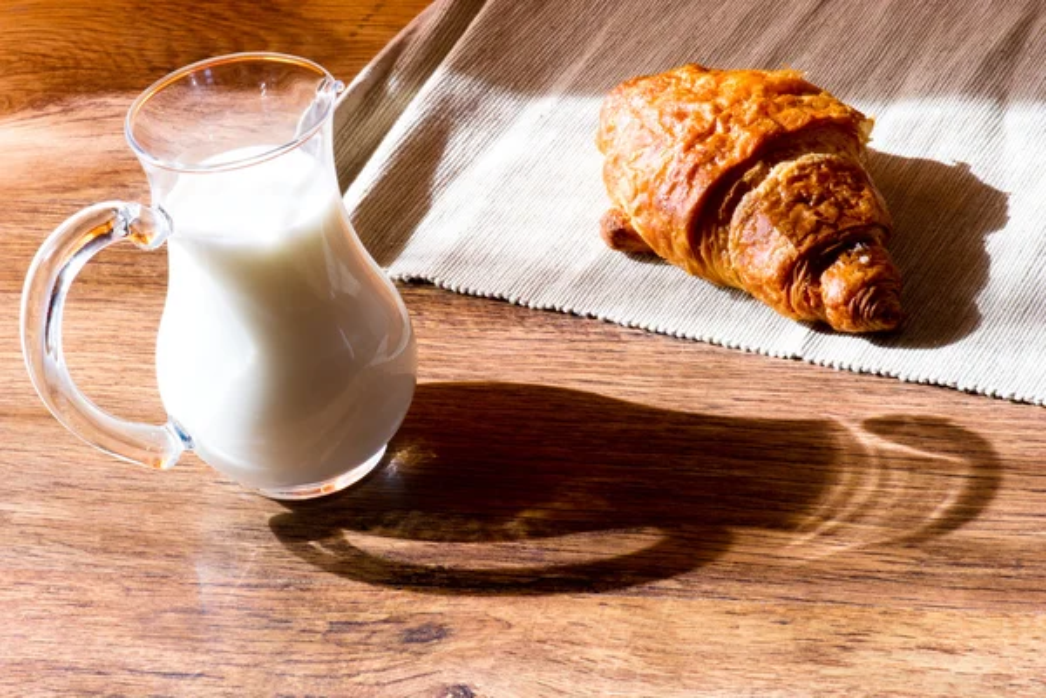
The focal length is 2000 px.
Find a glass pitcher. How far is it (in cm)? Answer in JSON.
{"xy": [241, 288], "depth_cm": 60.8}
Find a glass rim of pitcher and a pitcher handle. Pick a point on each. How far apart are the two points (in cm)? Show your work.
Glass rim of pitcher: at (218, 61), depth ≈ 63.0 cm
Pitcher handle: at (49, 330), depth ≈ 60.0 cm
Difference in the image plane ≈ 9.7 cm
Depth difference = 63.0 − 60.0 = 3.0 cm
Total distance = √(difference in the image plane² + depth difference²) = √(9.7² + 3.0²) = 10.2 cm
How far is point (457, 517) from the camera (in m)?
0.651
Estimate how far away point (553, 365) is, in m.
0.713
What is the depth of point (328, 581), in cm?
63.4
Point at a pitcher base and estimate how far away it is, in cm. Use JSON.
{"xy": [326, 484], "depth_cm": 65.8}
